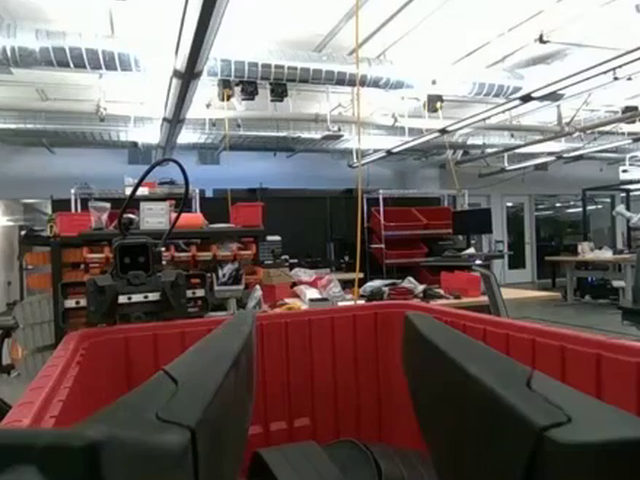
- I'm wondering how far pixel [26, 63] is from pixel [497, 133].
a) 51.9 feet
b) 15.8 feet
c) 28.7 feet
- b
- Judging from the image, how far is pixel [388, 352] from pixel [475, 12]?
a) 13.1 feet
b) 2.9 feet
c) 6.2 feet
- a
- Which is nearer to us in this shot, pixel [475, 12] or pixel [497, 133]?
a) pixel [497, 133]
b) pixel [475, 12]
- b
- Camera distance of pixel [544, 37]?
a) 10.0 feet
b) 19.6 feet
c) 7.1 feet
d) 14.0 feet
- d
